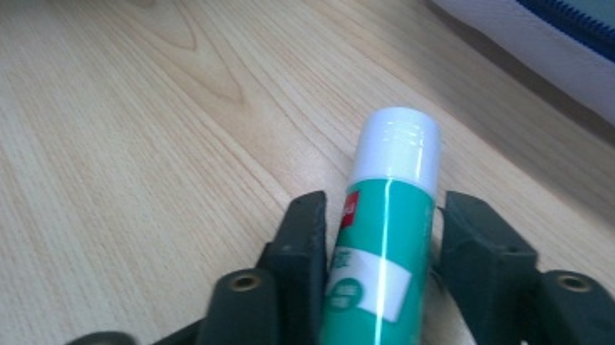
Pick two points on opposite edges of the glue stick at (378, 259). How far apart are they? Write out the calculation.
True span ≈ 2.2 cm
Endpoints: (333, 250), (428, 269)
Span in pixels = √((428 - 333)² + (269 - 250)²) = 97 px
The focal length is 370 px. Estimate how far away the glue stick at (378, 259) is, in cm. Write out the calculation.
Depth = focal length · true span / span in pixels = 370 · 2.2 / 97 = 8.4 cm
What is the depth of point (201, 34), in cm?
15.9
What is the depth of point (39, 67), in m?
0.148
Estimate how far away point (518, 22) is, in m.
0.117
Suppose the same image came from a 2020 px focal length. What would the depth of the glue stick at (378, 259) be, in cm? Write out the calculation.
Depth = focal length · true span / span in pixels = 2020 · 2.2 / 97 = 45.8 cm
